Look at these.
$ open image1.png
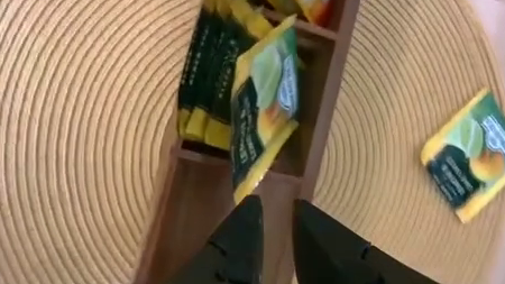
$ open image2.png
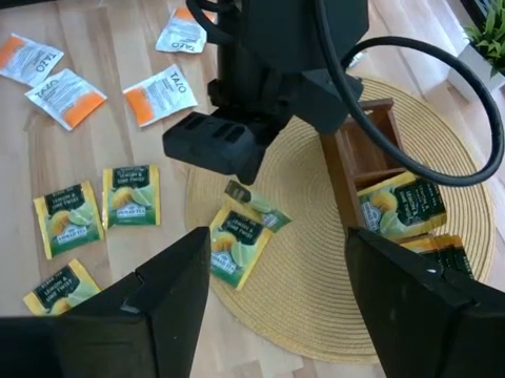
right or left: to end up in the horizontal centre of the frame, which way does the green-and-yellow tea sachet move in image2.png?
right
